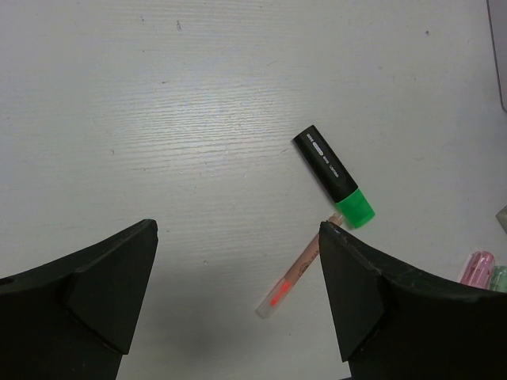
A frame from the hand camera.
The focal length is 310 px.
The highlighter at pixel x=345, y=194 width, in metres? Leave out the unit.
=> 0.025
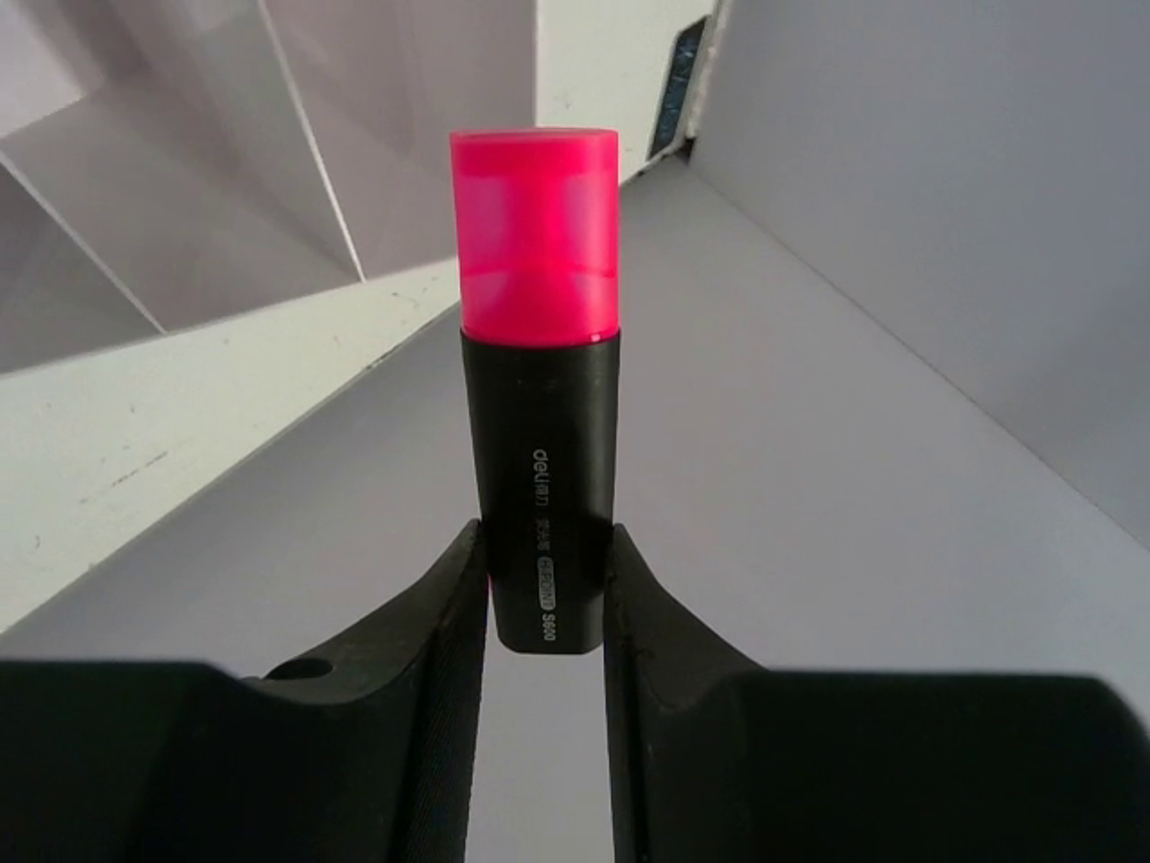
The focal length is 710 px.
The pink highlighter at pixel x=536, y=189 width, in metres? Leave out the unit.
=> 0.025
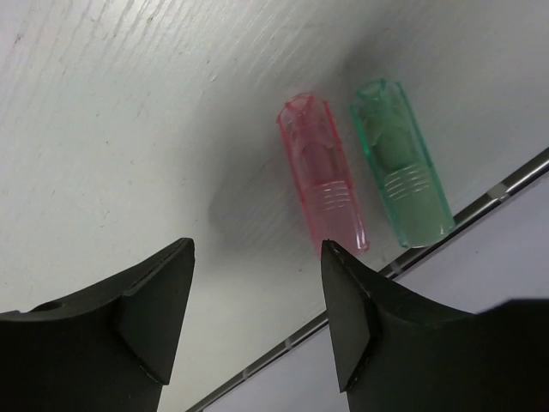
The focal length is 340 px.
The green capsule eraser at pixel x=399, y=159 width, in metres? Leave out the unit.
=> 0.023
